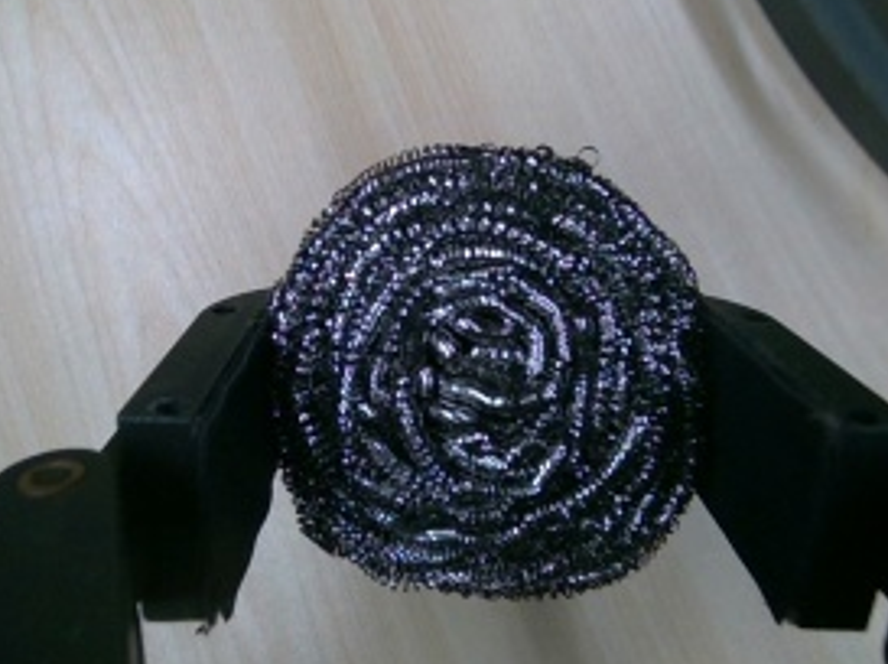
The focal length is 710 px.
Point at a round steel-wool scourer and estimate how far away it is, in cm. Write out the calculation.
Pixel: (483, 301)
Opposite edges: (484, 148), (484, 594)
Size in the image = 594 - 148 = 446 px
True size: about 4.7 cm
Depth = focal length * true size / size in the image = 710 * 4.7 / 446 = 7.5 cm
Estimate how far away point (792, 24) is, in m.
0.164
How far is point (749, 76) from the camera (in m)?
0.170
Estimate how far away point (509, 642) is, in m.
0.165
